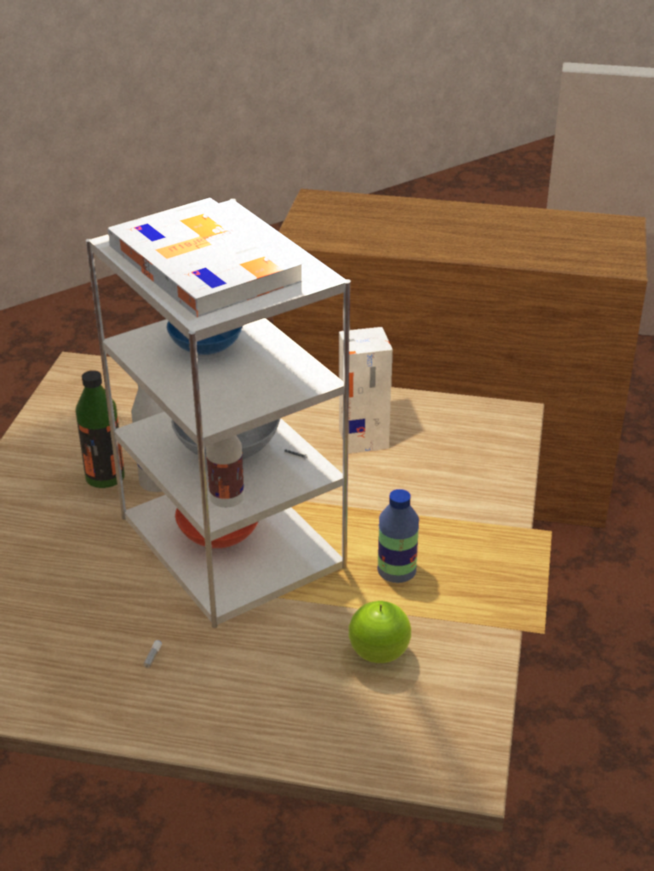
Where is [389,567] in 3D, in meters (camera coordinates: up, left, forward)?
(-0.190, -0.090, 1.761)

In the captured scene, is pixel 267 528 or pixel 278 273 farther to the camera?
pixel 267 528

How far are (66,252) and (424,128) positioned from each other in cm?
158.0

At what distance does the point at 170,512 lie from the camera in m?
1.882

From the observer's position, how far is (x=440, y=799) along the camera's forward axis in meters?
1.468

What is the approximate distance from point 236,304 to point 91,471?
1.885 ft

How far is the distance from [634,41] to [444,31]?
1139 mm

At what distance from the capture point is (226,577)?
5.787ft

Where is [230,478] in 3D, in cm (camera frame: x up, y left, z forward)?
(-5.7, 12.8, 162.1)

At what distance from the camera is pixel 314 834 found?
245.6cm

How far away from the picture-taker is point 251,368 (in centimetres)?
164.4

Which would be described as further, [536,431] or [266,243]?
[536,431]

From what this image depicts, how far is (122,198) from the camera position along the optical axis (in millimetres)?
4218

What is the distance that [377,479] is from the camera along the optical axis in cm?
197.2

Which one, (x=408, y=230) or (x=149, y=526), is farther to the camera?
(x=408, y=230)

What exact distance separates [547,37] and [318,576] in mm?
3877

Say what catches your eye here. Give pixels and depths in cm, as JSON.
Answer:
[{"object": "bottle", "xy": [398, 538], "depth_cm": 172.5}]

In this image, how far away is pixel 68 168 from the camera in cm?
404.0
